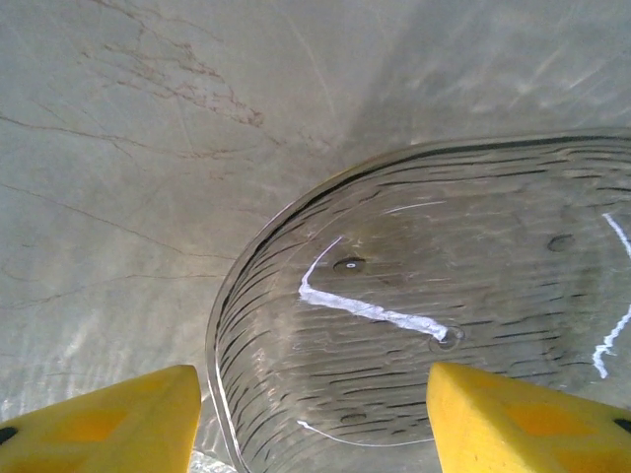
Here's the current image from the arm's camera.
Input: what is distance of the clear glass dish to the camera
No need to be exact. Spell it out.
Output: one hundred fifteen millimetres
